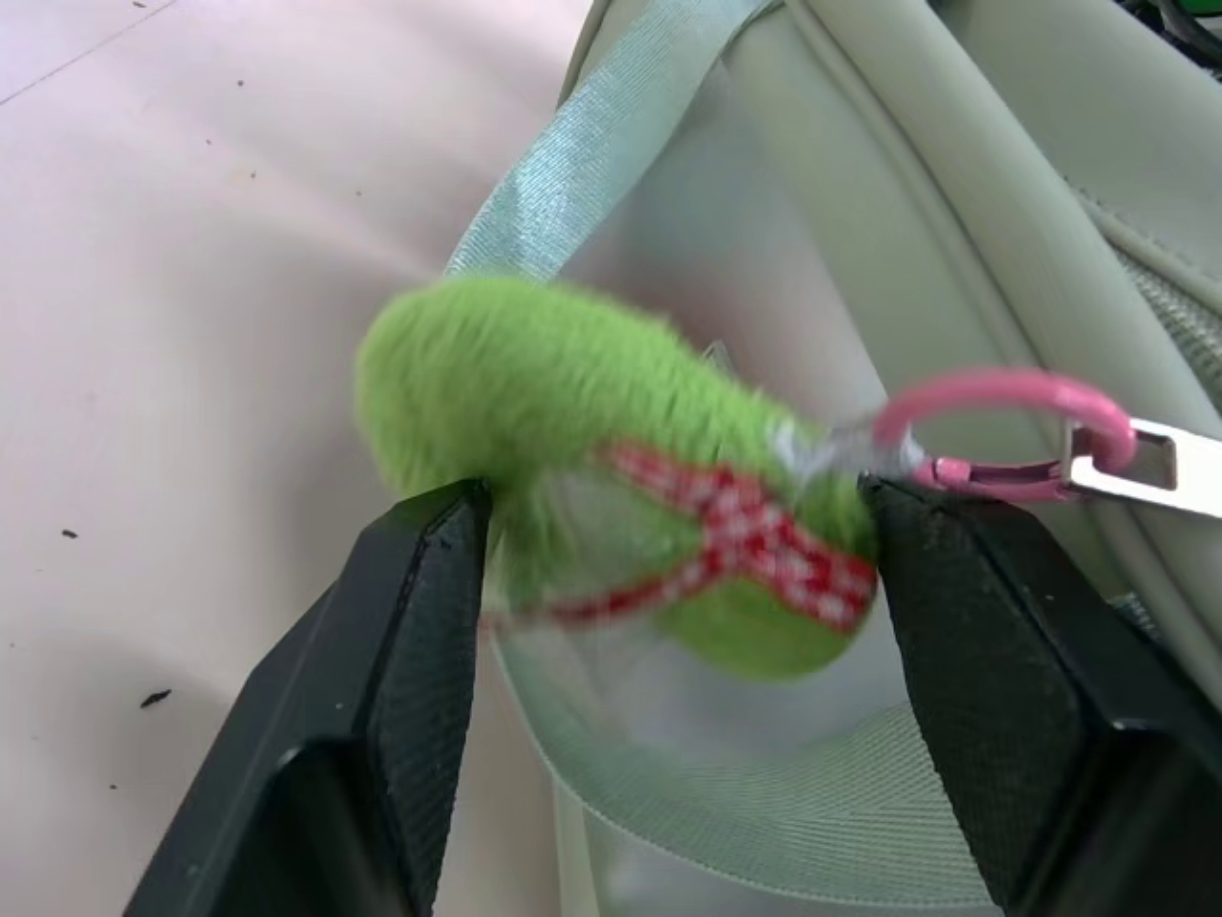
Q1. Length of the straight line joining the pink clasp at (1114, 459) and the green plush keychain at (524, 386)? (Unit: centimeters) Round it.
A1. It comes to 6cm.

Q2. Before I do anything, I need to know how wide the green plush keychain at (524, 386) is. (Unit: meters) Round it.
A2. About 0.04m across.

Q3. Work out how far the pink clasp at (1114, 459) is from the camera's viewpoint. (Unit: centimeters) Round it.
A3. Approximately 7cm.

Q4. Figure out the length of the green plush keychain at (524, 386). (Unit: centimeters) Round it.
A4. Around 7cm, longest side.

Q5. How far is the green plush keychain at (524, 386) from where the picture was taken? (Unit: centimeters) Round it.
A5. The camera is 9cm from the green plush keychain at (524, 386).

